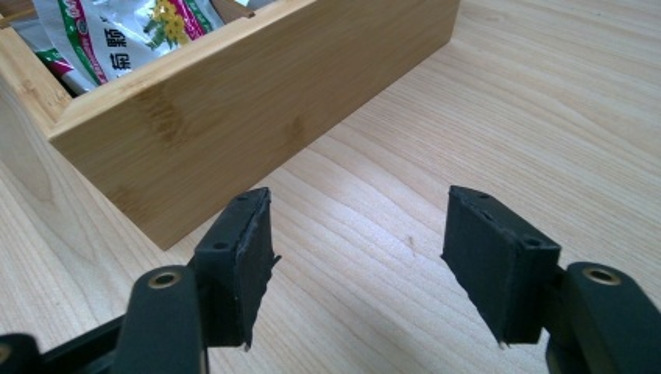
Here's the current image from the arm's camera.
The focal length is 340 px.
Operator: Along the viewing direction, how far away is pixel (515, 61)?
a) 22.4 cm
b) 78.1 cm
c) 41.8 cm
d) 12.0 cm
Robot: a
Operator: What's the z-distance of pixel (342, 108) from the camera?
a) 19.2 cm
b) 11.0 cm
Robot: a
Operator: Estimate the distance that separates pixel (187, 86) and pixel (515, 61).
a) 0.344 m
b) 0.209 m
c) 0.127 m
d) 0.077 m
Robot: b
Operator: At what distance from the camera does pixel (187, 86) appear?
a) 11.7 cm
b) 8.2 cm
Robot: a
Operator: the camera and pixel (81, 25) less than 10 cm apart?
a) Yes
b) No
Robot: b
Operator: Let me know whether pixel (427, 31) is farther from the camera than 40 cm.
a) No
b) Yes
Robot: a
